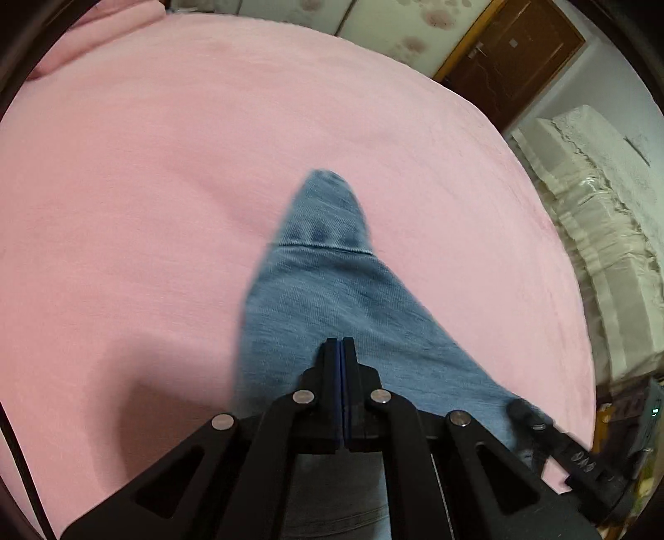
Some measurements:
Where along the depth axis is the surface at 404,154, counting from the camera in millimetres? Digits only. -> 324
Which is the more distant of the surface at 434,192 and the surface at 526,184? -> surface at 526,184
Please identify which of the surface at 469,255 and the surface at 483,192 is nearest the camera. -> surface at 469,255
